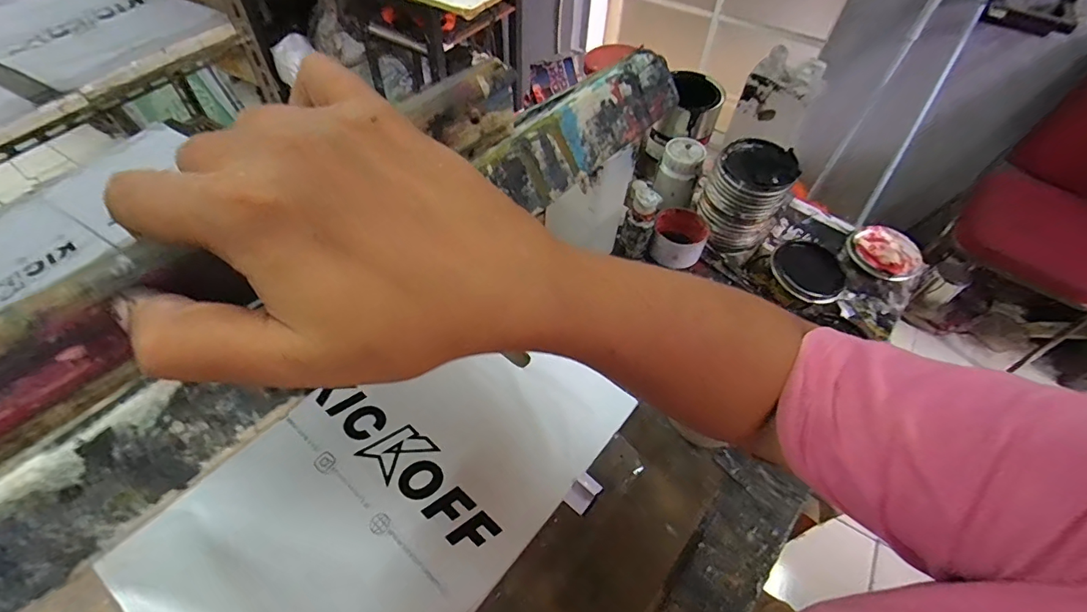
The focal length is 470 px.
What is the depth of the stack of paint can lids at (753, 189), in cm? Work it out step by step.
Endpoints: (772, 142), (712, 249)
Actual size ~ 17.6 cm
Size in the image = sqrt((772 - 712)**2 + (249 - 142)**2) = 123 px
Depth = focal length * actual size / size in the image = 470 * 17.6 / 123 = 67.3 cm
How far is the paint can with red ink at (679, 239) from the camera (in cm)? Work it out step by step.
Endpoints: (679, 208), (679, 270)
Actual size ~ 9.2 cm
Size in the image = 270 - 208 = 62 px
Depth = focal length * actual size / size in the image = 470 * 9.2 / 62 = 69.7 cm
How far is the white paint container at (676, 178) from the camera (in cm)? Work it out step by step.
Endpoints: (690, 138), (664, 209)
Actual size ~ 11.8 cm
Size in the image = sqrt((690 - 664)**2 + (209 - 138)**2) = 76 px
Depth = focal length * actual size / size in the image = 470 * 11.8 / 76 = 73.0 cm
